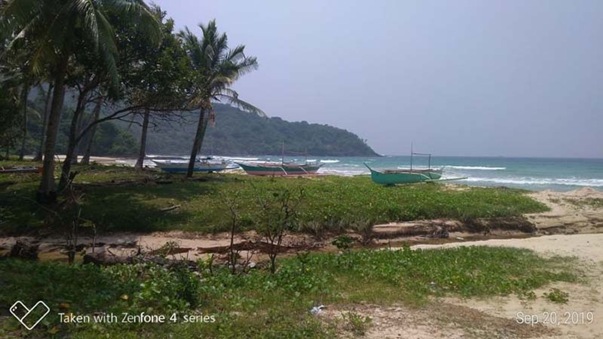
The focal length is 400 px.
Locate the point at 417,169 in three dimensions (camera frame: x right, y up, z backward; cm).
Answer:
(755, -3, -2602)

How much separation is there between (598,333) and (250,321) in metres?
4.14

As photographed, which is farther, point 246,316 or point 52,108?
point 52,108

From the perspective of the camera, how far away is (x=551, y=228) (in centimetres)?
1449

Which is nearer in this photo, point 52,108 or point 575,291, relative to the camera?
point 575,291

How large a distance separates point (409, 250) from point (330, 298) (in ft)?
11.9

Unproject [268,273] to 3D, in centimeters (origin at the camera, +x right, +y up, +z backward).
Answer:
(-59, -185, -710)

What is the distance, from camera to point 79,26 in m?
11.9

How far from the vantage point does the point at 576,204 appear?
695 inches

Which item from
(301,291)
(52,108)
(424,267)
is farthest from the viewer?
(52,108)

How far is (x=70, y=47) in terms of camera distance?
1195 centimetres

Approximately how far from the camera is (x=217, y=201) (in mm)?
13828

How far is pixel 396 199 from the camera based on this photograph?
14922 mm

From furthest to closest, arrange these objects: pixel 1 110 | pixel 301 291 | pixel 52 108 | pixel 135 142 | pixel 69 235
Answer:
pixel 135 142 → pixel 1 110 → pixel 52 108 → pixel 69 235 → pixel 301 291

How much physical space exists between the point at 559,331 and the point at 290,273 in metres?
3.78

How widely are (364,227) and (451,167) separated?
207ft

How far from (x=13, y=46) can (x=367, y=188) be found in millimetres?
13943

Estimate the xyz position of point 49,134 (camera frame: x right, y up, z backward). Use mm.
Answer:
(-7663, 1074, -12125)

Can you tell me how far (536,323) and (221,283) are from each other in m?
4.41

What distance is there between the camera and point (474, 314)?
206 inches

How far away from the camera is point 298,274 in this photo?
672cm

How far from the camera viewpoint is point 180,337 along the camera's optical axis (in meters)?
4.10

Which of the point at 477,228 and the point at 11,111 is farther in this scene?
the point at 11,111
